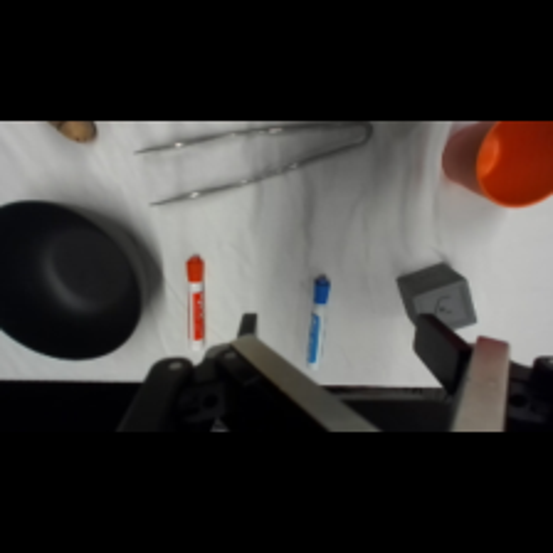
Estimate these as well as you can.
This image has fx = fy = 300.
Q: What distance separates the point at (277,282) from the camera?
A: Looks like 0.361 meters.
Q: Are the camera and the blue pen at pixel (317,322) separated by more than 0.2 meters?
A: yes
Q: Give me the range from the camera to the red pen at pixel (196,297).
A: That's 0.356 meters.
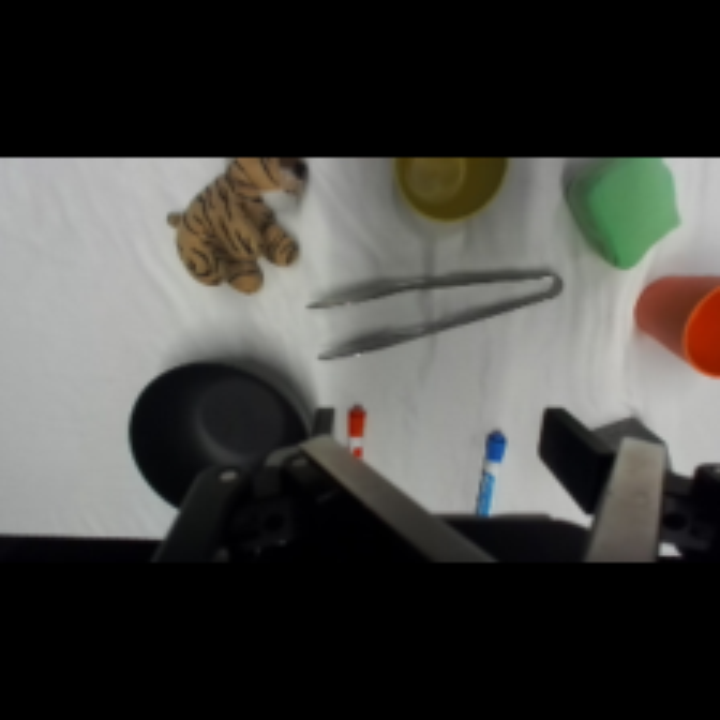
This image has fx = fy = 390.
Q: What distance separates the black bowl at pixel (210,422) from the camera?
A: Looks like 0.427 meters.
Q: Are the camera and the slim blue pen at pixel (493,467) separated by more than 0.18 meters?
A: yes
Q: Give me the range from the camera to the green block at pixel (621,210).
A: That's 0.304 meters.
